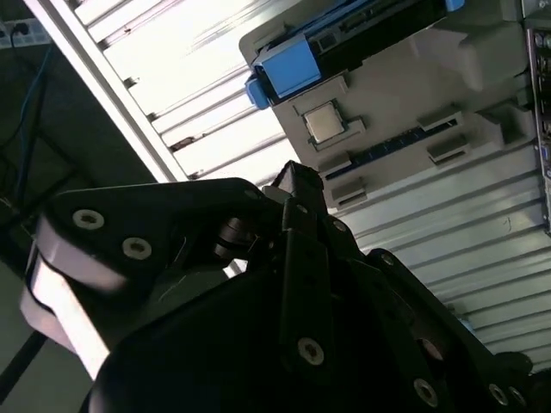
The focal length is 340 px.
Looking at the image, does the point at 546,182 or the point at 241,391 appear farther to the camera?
the point at 546,182

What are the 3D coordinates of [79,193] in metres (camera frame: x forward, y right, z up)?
(0.082, -0.047, 0.003)

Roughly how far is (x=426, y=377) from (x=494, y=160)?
37.4 centimetres

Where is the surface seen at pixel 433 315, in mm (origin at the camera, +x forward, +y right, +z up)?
(106, 50, -35)

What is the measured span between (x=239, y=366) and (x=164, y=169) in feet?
1.187

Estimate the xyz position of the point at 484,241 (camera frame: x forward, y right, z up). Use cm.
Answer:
(42.5, 26.4, -4.7)

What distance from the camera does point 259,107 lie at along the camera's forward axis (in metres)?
0.192

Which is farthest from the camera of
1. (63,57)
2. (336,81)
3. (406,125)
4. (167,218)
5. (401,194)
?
(63,57)

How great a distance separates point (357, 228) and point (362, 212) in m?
0.024

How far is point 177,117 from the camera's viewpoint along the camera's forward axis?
36.4 centimetres

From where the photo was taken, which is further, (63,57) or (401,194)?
(63,57)

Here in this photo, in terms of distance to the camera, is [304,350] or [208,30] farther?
[208,30]

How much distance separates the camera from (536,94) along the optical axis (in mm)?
317

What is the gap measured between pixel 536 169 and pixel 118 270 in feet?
1.463

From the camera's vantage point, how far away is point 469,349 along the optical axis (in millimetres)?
94

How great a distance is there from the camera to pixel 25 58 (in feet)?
3.622

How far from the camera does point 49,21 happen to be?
0.319m

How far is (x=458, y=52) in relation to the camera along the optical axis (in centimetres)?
20.0

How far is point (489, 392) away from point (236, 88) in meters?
0.322

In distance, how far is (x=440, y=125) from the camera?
0.327m

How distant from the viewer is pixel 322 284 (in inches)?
3.48

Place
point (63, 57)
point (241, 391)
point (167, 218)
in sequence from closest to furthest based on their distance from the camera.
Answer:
point (241, 391), point (167, 218), point (63, 57)

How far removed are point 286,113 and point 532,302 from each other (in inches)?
17.26
